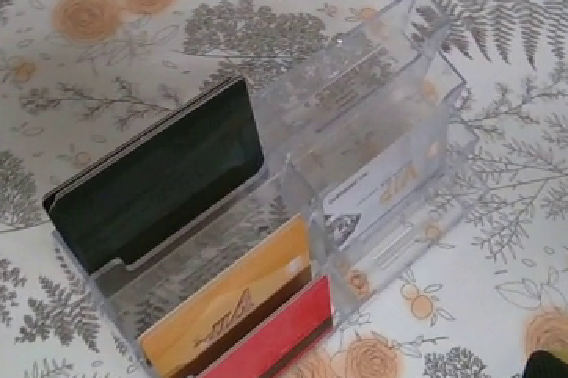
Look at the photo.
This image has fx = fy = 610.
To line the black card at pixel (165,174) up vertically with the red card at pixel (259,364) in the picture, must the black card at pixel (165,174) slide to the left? No
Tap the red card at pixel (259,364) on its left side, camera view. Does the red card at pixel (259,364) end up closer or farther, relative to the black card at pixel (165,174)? Farther
